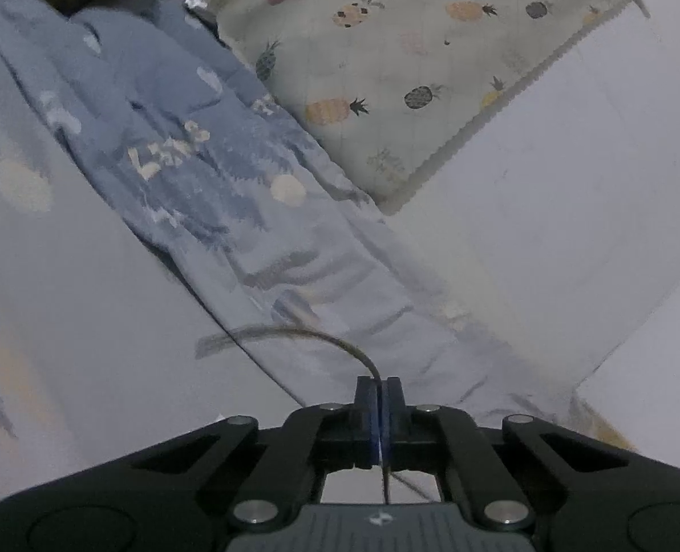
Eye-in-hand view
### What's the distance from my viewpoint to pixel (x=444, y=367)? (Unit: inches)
around 35.0 inches

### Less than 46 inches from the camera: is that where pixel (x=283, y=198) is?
yep

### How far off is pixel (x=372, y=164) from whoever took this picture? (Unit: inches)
around 48.7 inches

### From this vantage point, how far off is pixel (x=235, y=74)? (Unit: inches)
around 43.2 inches

